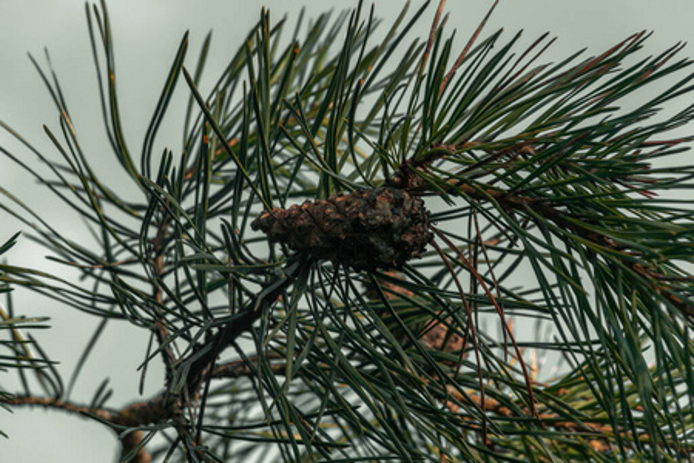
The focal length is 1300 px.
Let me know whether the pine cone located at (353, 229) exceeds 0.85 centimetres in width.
Yes
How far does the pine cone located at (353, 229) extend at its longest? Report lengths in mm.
48 millimetres
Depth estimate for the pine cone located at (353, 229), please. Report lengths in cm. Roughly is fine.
35 centimetres
